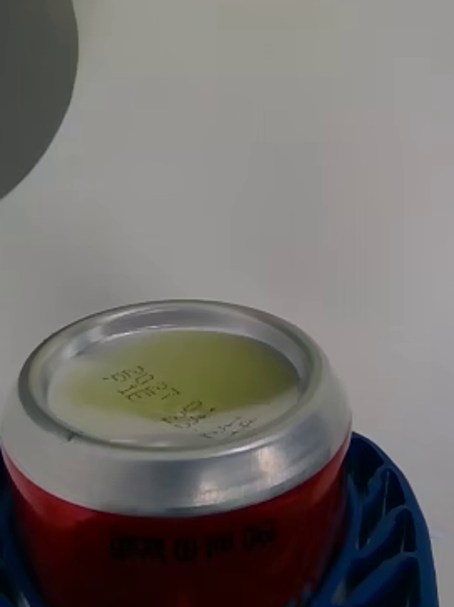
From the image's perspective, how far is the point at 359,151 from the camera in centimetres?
25.6

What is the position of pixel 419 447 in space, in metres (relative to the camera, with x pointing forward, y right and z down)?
(0.245, 0.068, 0.050)

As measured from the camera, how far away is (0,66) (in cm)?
22.1

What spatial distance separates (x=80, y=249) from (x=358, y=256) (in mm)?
114

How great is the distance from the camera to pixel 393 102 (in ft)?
0.835

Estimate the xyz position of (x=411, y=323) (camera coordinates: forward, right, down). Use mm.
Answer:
(248, 68, 7)

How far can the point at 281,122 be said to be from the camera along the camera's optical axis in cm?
26.3

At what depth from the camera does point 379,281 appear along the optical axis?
251 millimetres

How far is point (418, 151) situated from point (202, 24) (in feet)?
0.350

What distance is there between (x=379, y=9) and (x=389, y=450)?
0.564 ft

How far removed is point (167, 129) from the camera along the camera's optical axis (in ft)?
0.894

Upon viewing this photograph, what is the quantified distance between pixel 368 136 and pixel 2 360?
0.178m

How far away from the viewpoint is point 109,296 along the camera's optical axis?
27.2 cm

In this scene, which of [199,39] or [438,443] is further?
[199,39]

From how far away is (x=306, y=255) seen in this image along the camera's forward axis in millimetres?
257

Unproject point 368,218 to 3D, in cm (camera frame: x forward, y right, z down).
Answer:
(25.4, 5.4, -3.3)

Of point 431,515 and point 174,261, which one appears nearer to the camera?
point 431,515

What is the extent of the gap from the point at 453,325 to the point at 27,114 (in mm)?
182

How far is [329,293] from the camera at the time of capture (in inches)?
10.03

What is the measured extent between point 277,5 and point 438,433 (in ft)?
0.593
